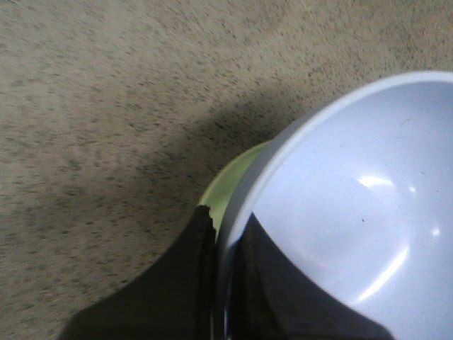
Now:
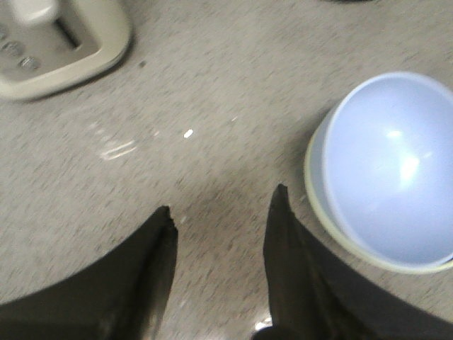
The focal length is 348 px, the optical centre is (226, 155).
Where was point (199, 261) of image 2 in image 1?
out of view
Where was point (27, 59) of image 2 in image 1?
out of view
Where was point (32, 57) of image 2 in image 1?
out of view
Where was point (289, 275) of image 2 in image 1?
on the gripper
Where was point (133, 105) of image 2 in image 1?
out of view
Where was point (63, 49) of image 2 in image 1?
out of view
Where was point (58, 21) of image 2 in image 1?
out of view
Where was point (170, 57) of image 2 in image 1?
out of view
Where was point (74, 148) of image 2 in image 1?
out of view
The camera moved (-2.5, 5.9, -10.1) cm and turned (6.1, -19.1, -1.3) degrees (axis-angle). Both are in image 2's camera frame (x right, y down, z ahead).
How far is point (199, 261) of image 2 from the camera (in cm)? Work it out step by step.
In image 1: out of view, so can't triangulate
Estimated depth ≈ 28.9 cm
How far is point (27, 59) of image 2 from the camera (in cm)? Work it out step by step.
In image 1: out of view, so can't triangulate
Estimated depth ≈ 27.6 cm
